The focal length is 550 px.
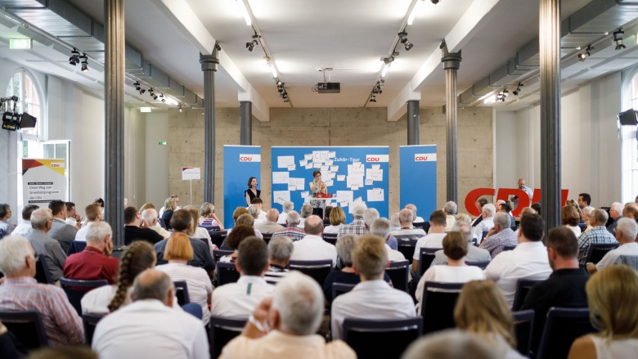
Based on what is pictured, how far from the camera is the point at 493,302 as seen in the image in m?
1.98

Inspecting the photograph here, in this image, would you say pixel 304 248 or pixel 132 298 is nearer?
pixel 132 298

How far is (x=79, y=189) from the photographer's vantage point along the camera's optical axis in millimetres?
15094

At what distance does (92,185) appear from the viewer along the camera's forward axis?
16016 millimetres

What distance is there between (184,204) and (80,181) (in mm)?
5798

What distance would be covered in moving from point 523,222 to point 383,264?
5.64 ft

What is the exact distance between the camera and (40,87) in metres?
13.3

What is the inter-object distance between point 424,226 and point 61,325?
6848 millimetres

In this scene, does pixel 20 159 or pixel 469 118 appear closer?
pixel 20 159

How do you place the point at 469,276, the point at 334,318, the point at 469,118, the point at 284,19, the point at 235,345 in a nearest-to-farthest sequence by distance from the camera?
the point at 235,345 < the point at 334,318 < the point at 469,276 < the point at 284,19 < the point at 469,118

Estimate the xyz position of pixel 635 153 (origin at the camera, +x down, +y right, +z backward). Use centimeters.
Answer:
(-63, 764, -1338)

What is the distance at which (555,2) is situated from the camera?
21.8 ft

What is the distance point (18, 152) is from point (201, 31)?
5110 mm

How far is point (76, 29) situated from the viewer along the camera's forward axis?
8.76 m

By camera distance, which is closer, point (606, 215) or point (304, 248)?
point (304, 248)

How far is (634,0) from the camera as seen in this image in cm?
729

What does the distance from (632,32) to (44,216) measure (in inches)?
385

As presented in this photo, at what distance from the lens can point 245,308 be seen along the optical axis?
308 centimetres

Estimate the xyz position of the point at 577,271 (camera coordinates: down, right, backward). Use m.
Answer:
(0.55, 1.55, -3.32)

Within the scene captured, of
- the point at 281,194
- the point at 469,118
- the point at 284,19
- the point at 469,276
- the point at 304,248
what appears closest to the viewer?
the point at 469,276

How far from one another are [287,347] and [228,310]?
1.24 meters

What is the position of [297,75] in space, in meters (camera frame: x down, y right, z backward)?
(-2.83, -0.59, -15.09)

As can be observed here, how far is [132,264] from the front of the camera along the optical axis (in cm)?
299
